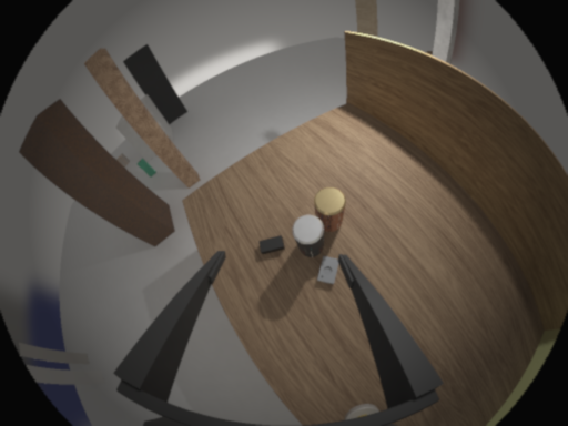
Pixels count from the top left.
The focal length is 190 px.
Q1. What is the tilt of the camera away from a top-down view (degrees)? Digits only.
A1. 30

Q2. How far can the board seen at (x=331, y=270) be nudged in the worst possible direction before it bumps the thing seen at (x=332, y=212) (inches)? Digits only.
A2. 3

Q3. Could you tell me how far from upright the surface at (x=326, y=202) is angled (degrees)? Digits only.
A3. 90

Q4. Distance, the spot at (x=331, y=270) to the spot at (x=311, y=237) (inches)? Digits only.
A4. 5

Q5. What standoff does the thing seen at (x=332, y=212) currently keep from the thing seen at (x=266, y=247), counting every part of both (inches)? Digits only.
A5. 4

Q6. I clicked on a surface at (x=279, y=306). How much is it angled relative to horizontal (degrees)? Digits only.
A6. 0

